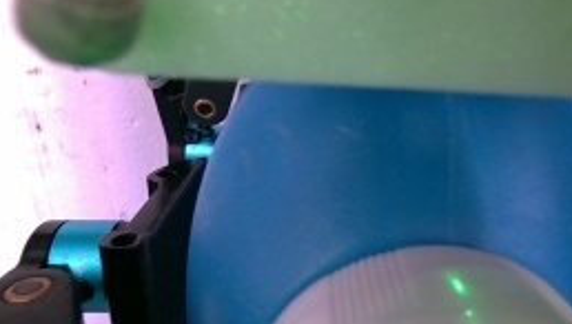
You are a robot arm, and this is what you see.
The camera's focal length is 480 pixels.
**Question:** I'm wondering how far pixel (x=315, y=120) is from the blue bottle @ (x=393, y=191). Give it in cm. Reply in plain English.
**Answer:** The distance of the blue bottle @ (x=393, y=191) from pixel (x=315, y=120) is about 1.7 cm.

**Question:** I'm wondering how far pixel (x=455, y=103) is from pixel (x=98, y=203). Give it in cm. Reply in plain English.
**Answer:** The distance of pixel (x=98, y=203) from pixel (x=455, y=103) is about 26.8 cm.

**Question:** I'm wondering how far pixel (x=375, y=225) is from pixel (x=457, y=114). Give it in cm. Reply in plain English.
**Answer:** The distance of pixel (x=457, y=114) from pixel (x=375, y=225) is about 2.1 cm.

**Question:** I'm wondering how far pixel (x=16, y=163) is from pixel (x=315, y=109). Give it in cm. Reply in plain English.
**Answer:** The distance of pixel (x=315, y=109) from pixel (x=16, y=163) is about 27.1 cm.

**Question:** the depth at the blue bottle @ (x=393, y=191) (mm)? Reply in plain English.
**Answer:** The z-distance from the camera to the blue bottle @ (x=393, y=191) is 73 mm.

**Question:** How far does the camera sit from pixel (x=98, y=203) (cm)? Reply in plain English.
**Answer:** Pixel (x=98, y=203) is at a depth of 30.0 cm.

